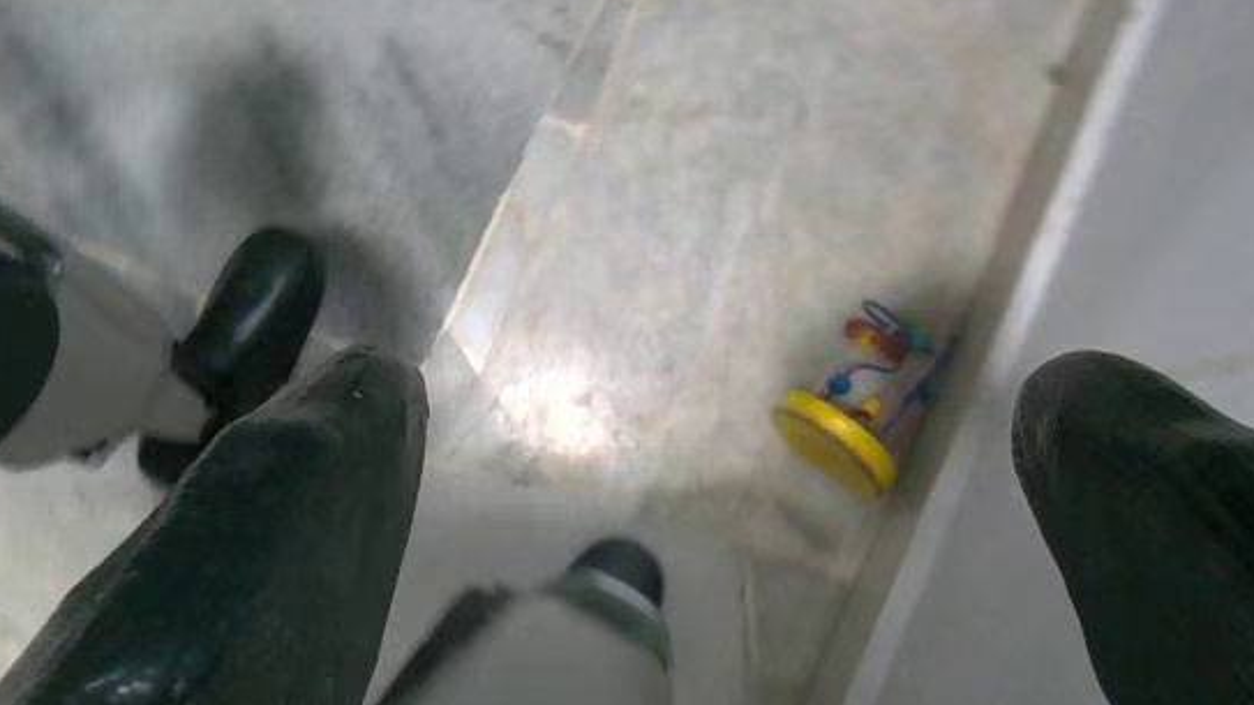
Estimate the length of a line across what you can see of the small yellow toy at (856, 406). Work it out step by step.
Actual size ≈ 11.8 cm
Edges: (821, 467), (908, 317)
Size in the image = √((908 − 821)² + (467 − 317)²) = 173 px
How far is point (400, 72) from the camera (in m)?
0.647
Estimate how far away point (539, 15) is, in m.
0.646
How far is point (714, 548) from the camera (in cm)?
63.3
